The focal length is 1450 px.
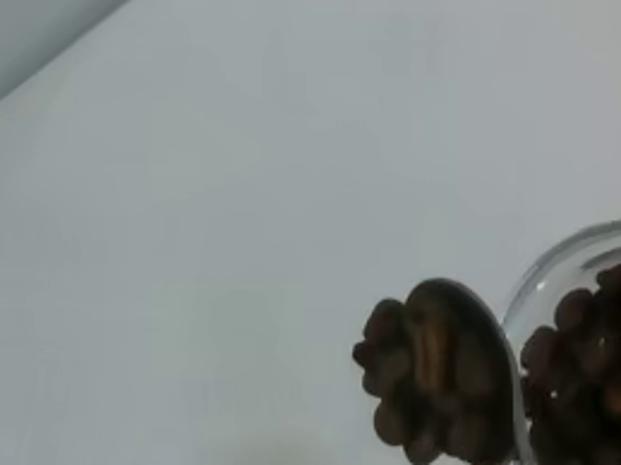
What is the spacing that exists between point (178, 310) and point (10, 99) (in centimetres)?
21.8

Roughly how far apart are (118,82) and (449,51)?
23.0 cm

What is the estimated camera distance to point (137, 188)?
600 millimetres

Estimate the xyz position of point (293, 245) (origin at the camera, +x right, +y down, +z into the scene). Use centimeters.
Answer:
(-0.5, 0.4, 49.1)

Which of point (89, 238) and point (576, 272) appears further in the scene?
point (89, 238)

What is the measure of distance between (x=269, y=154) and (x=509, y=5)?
12.9 centimetres

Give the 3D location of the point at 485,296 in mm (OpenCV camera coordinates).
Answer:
(47, 18, 405)

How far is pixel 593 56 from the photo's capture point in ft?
1.223

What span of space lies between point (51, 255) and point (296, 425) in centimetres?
23.3

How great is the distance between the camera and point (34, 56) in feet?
2.263

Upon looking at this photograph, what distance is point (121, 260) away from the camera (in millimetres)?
613

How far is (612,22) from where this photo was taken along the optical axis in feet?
1.206

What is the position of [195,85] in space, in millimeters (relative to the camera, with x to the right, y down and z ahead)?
(-43, -56, 556)

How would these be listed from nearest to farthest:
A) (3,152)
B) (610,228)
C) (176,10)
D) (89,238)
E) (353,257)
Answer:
(610,228), (353,257), (176,10), (89,238), (3,152)

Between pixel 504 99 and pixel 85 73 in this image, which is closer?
pixel 504 99

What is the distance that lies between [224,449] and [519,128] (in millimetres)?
193

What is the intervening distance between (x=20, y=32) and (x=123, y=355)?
15.8cm

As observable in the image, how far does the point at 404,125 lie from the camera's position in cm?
44.0

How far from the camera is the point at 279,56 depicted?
503mm

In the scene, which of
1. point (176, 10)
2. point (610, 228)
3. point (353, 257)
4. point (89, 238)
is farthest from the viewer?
point (89, 238)

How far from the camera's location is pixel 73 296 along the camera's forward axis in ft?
2.169

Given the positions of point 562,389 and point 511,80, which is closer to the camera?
point 562,389

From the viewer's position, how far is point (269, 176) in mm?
506
